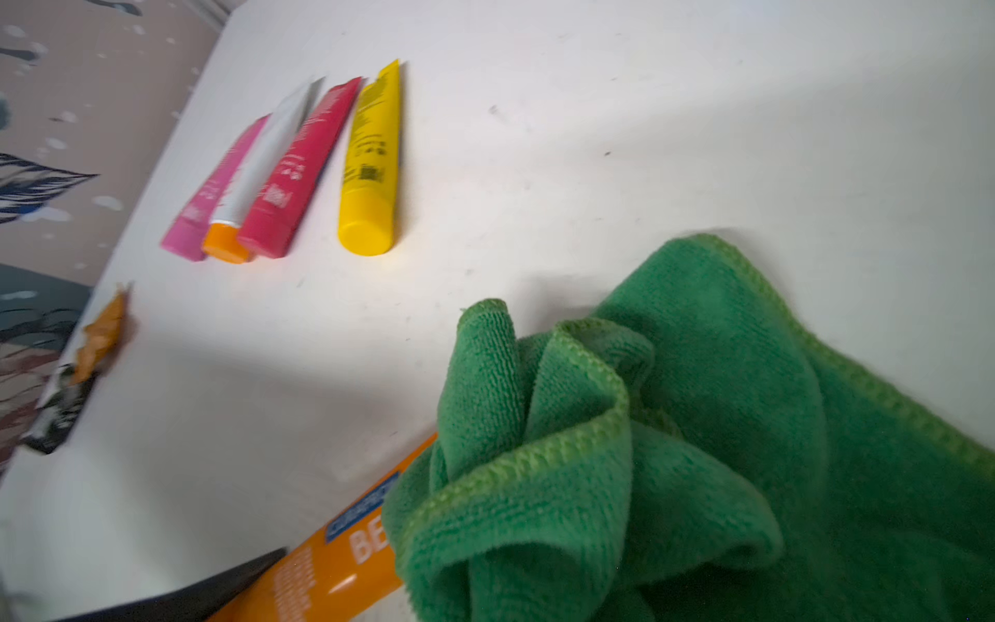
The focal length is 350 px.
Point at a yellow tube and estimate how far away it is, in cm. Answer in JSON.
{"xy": [364, 212], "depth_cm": 16.7}
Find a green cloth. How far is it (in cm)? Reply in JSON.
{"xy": [758, 448], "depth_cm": 7.9}
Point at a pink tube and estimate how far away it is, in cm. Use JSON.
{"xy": [188, 231], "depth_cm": 30.5}
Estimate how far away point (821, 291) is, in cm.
9.3
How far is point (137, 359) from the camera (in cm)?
30.5
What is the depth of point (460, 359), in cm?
8.3
